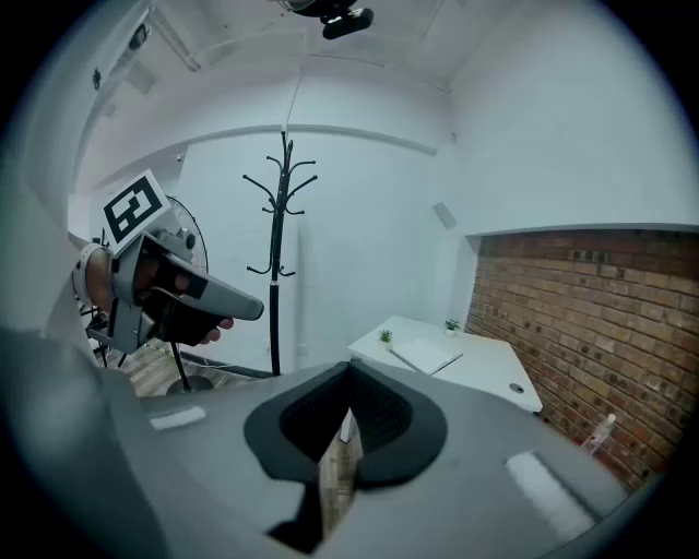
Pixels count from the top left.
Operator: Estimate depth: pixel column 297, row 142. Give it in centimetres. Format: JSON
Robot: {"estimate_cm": 108}
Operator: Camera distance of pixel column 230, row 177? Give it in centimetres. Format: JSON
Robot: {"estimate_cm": 105}
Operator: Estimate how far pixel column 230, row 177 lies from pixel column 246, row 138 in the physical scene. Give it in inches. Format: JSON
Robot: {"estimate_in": 15}
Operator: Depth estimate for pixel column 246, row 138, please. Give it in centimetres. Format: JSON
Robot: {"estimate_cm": 101}
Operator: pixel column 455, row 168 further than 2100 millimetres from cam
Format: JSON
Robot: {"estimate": false}
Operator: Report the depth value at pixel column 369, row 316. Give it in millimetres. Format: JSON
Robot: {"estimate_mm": 1275}
